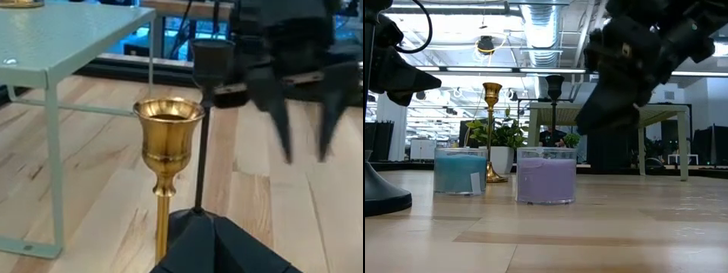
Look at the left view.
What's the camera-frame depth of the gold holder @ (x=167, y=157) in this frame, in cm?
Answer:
18 centimetres
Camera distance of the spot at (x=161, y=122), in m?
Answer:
0.17 metres
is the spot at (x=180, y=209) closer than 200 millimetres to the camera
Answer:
no
